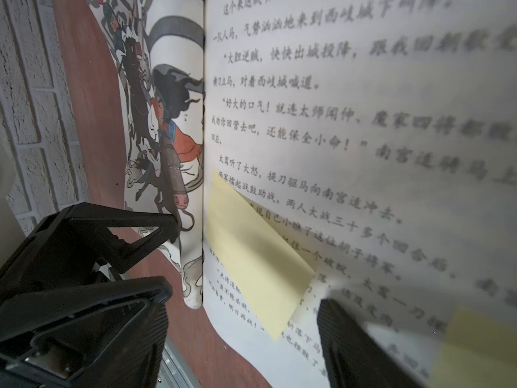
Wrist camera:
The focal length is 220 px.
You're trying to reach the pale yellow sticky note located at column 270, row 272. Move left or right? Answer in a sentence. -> The pale yellow sticky note located at column 270, row 272 lies to the gripper's right.
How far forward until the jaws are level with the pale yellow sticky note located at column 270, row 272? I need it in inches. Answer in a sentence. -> The remaining forward travel before the fingers are even with the pale yellow sticky note located at column 270, row 272 is 0.9 inches.
